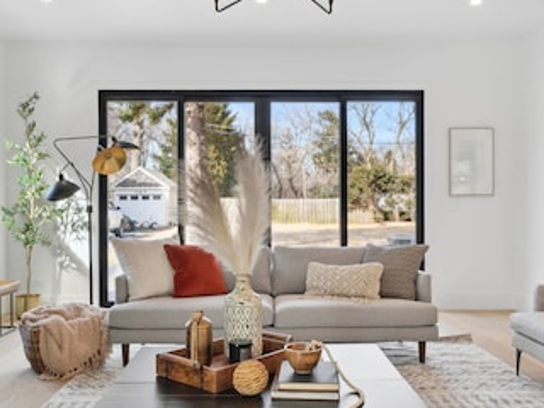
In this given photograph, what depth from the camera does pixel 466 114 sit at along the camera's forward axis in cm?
711

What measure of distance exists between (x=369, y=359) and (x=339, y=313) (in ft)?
4.80

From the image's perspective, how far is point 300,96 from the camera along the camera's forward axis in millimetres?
7122

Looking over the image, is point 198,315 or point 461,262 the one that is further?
point 461,262

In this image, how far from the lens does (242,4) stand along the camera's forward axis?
5748 millimetres

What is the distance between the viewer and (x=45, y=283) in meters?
6.91

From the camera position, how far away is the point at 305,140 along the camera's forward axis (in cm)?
713

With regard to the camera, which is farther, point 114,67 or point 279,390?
point 114,67

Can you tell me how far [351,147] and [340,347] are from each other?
13.8ft

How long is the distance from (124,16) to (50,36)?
44.5 inches

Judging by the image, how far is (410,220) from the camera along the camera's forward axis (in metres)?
7.17

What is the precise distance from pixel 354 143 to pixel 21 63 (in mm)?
3522

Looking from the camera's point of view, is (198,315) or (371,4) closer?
(198,315)

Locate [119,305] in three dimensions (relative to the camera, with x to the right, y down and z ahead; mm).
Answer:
(-1023, 684, 4497)

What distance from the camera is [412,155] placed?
23.5 ft

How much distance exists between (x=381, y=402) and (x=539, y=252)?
4.85m

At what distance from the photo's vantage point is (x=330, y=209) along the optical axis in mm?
7133

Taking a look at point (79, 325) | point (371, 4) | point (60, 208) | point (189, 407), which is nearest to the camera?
point (189, 407)

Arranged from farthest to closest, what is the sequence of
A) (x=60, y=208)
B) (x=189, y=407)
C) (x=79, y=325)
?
(x=60, y=208) → (x=79, y=325) → (x=189, y=407)

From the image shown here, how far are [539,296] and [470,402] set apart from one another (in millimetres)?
981

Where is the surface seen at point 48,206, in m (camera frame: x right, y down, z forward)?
(-2.20, 0.03, 6.67)

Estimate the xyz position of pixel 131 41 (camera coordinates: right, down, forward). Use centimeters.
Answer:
(-142, -164, 696)

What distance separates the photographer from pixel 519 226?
276 inches
